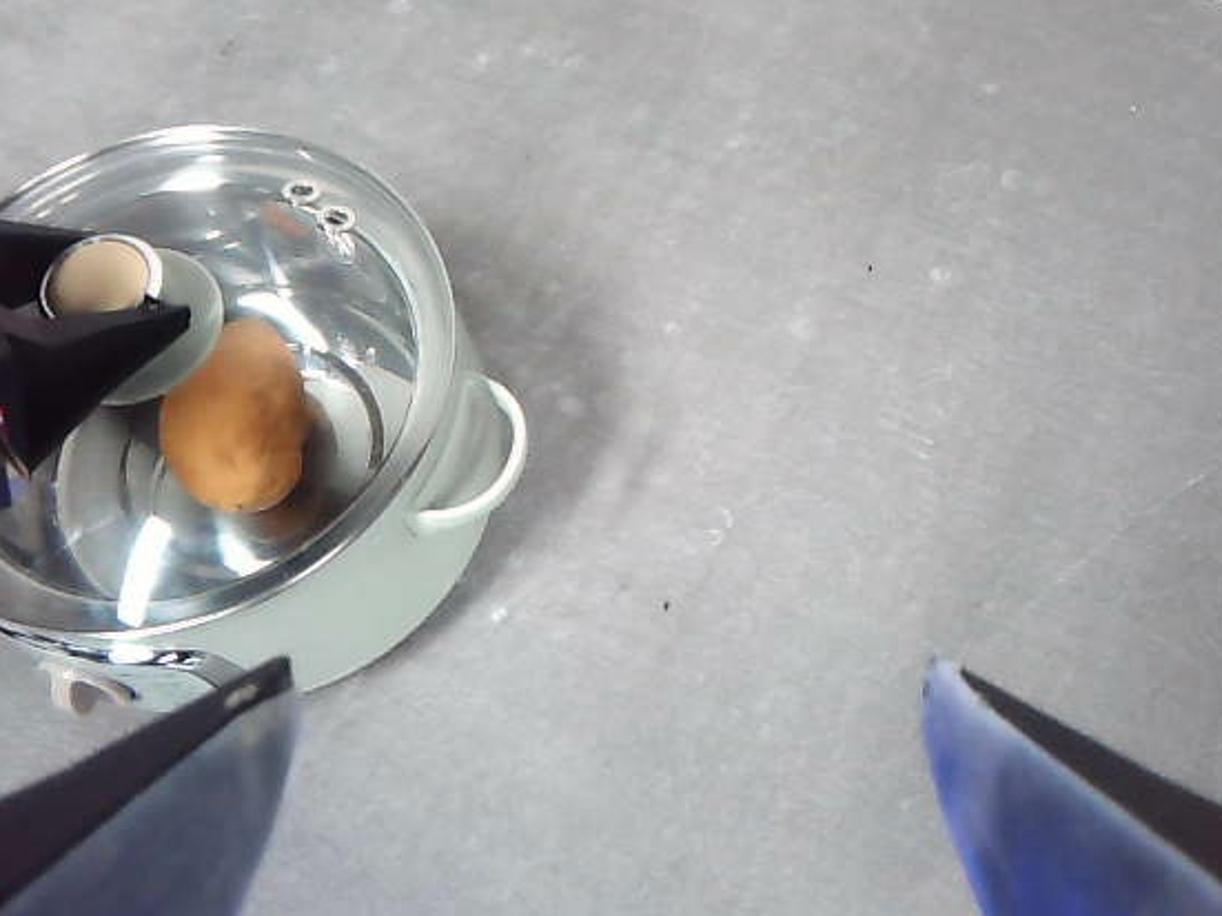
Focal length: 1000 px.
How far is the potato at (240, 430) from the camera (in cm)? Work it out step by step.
Real span ≈ 7.8 cm
Endpoints: (189, 492), (297, 362)
Span in the image = √((297 - 189)² + (492 - 362)²) = 169 px
Distance from the camera = focal length · real span / span in the image = 1000 · 7.8 / 169 = 46.2 cm
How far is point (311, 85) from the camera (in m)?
0.66
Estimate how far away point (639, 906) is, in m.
0.45
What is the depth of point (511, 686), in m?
0.50
